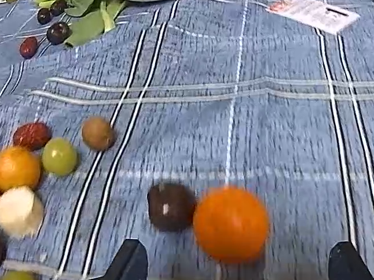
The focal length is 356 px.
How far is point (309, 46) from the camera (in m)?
0.287
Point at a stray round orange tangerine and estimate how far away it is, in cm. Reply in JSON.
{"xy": [230, 224], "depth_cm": 14.9}
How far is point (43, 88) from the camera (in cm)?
25.5
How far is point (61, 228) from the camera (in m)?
0.185
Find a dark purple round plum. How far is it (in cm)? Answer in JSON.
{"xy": [171, 206], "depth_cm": 17.0}
